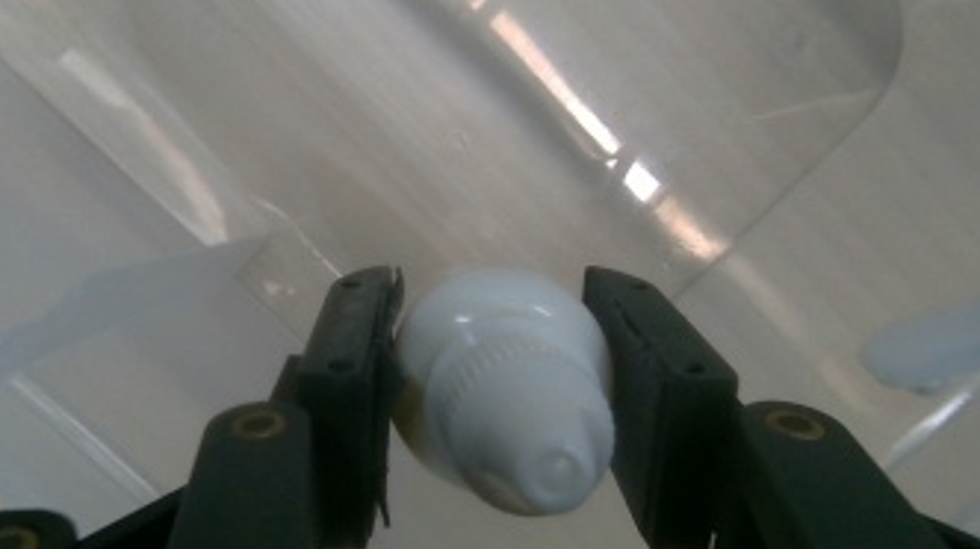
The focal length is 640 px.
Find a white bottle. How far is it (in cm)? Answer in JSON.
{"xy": [503, 408], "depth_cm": 7.1}
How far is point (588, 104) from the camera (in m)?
0.169
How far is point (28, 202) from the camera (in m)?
0.176
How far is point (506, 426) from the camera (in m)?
0.070
